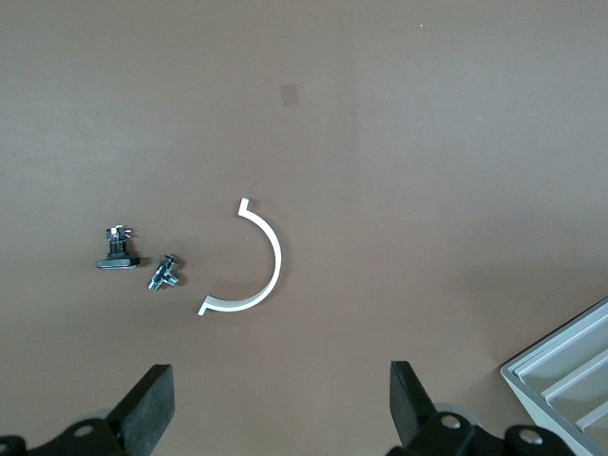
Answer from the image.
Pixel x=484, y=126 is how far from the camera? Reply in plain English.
Pixel x=484, y=126 appears at a camera distance of 0.554 m.
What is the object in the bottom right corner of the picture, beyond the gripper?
A pale tray with dividers
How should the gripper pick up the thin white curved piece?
Grip it gently across its narrow width near the middle of the curve, so it doesn't bend or slip.
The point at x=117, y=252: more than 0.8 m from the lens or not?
No
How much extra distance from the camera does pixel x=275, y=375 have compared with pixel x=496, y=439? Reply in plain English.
Along the optical axis, pixel x=275, y=375 is offset behind pixel x=496, y=439 by 0.508 m.
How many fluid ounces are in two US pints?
There are 32 US fluid ounces in two US pints.
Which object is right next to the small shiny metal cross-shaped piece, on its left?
A dark knob-like part with a flat base
